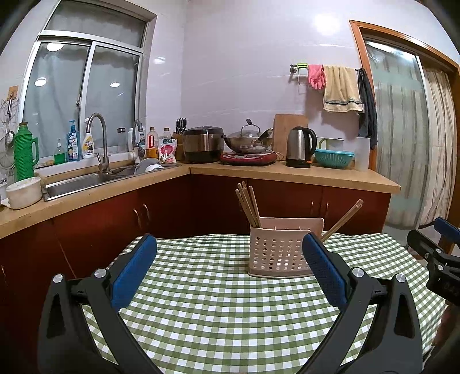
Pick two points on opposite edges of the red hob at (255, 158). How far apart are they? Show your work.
Actual size ≈ 35.1 cm
Edges: (220, 159), (276, 158)
Apparent size = √((276 - 220)² + (159 - 158)²) = 56 px
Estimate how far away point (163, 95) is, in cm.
140.9
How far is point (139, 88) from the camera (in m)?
1.256
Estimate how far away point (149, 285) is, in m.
0.362
